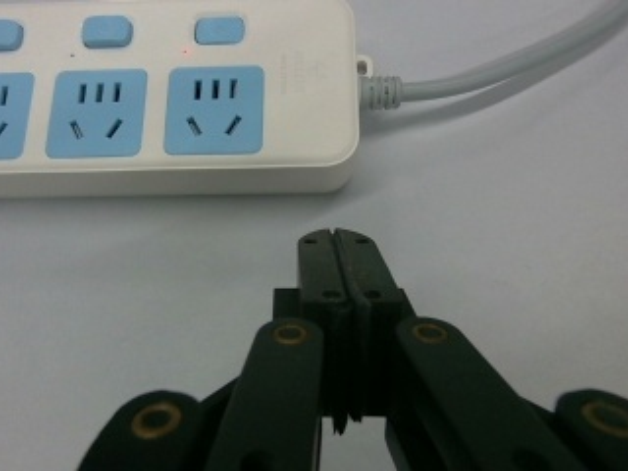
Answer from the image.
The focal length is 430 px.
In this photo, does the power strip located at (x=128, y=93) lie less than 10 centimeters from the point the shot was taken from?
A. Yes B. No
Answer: B
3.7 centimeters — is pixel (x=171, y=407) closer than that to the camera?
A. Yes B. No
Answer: B
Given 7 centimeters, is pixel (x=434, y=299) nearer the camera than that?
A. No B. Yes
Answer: A
